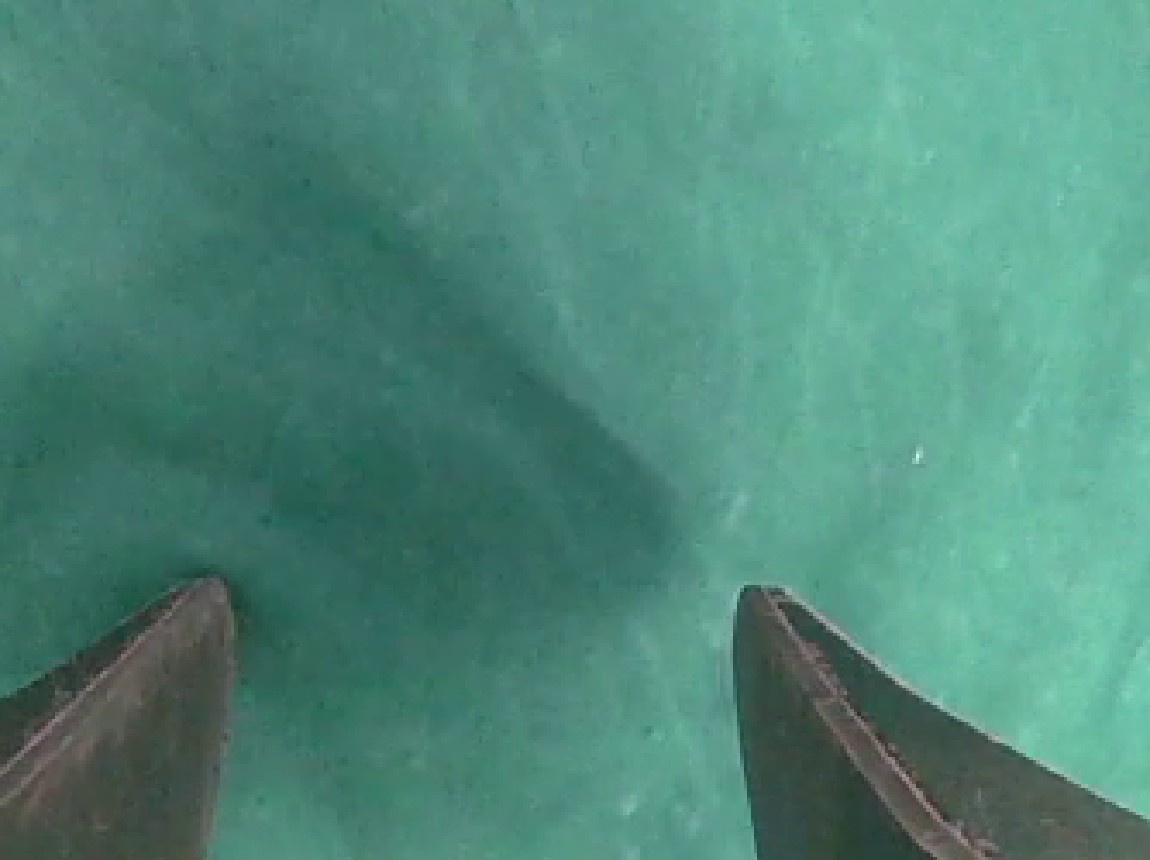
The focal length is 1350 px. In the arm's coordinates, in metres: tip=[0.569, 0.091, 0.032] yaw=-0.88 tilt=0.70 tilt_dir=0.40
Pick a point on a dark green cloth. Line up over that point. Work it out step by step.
Dark green cloth: pixel (504, 132)
Spot straight below the gripper: (466, 590)
Gap right in the image: about 0.005 m
Gap up in the image: about 0.052 m
Image right, in the arm's axes = (cos(yaw), sin(yaw)) = (cos(-0.88), sin(-0.88)) = (0.637, -0.771)
Image up, in the arm's axes = (-sin(yaw), cos(yaw)) = (0.771, 0.637)
Move = gap right * image right + gap up * image up = 0.005 * (0.637, -0.771) + 0.052 * (0.771, 0.637) = (0.043, 0.029) m
Goal = tip + move = (0.569, 0.091) + (0.043, 0.029) = (0.612, 0.120) m
Length of the move = sqrt(0.043^2 + 0.029^2) = 0.052 m
Lined up to begin with (within 0.02 m)? 0.052 >= 0.02, so no
